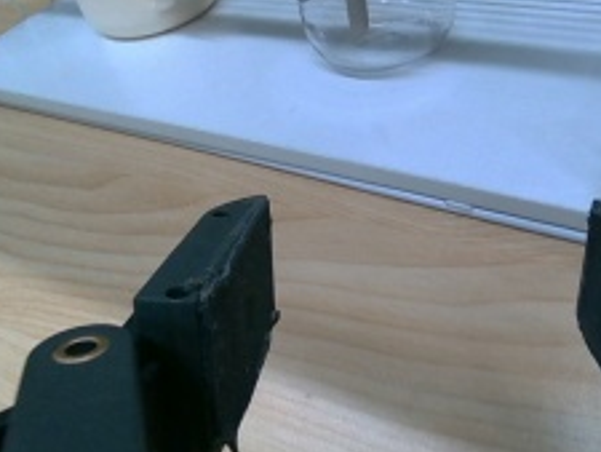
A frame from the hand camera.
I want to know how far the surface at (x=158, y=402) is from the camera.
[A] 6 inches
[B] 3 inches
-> [B] 3 inches
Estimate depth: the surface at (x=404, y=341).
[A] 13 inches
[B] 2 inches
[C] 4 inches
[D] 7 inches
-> [D] 7 inches
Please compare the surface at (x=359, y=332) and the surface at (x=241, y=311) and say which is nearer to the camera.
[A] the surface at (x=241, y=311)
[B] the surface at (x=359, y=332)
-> [A] the surface at (x=241, y=311)
